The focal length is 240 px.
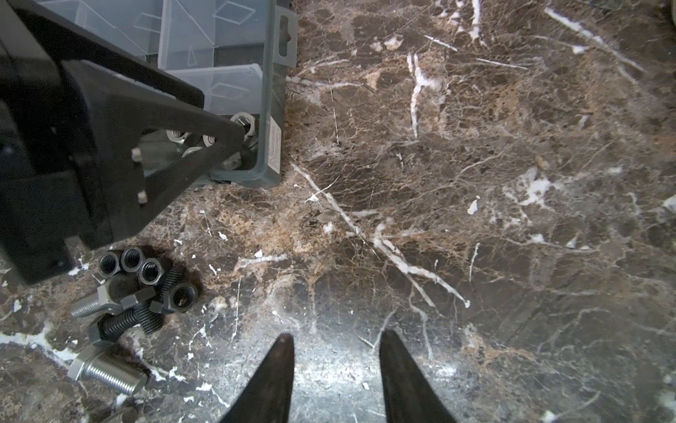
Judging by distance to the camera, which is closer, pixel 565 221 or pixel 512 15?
pixel 565 221

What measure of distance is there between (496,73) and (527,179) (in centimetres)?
8.5

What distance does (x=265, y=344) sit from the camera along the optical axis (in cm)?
18.9

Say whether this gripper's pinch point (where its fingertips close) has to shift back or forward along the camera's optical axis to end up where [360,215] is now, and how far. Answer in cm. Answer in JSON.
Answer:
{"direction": "forward", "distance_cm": 9.8}

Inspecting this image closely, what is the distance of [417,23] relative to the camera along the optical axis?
20.8 centimetres

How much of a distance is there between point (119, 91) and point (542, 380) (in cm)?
27.4

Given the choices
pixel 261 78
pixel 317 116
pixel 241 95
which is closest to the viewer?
pixel 261 78

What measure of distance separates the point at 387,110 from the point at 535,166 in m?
0.120

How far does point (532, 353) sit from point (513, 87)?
187 millimetres

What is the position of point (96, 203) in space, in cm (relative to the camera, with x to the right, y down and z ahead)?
(-9.4, -0.2, 9.2)

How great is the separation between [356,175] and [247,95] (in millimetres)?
102

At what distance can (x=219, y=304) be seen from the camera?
19.7cm

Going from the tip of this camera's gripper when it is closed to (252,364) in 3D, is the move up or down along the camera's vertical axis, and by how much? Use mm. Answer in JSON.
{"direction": "down", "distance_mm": 64}

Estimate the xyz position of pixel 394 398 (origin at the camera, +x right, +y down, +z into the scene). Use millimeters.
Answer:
(18, 56, 76)

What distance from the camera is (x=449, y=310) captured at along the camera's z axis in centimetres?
17.6

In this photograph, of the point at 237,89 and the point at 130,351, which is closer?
the point at 237,89

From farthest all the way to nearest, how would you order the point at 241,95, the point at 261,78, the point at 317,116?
the point at 317,116
the point at 241,95
the point at 261,78

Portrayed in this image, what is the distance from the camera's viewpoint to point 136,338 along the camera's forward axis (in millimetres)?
202

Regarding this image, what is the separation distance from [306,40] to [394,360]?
9.53 inches

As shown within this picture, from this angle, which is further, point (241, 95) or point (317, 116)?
point (317, 116)

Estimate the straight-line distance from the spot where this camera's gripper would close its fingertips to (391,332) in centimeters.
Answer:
10.0

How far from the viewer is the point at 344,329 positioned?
18.3 cm

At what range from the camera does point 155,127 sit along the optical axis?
0.321ft

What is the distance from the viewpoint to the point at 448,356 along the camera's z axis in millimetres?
172

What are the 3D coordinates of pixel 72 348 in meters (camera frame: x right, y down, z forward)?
(-0.233, 0.114, 0.208)

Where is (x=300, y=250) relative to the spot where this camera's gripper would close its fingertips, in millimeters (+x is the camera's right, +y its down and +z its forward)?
(-30, -19, 100)

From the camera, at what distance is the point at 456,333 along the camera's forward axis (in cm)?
17.3
